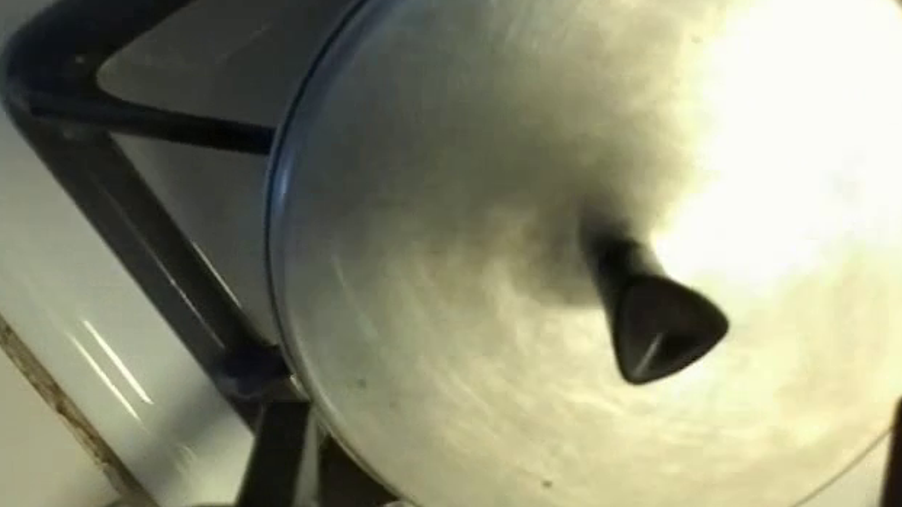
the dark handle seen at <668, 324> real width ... 2 cm
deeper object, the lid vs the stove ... the stove
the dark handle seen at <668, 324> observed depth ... 20 cm
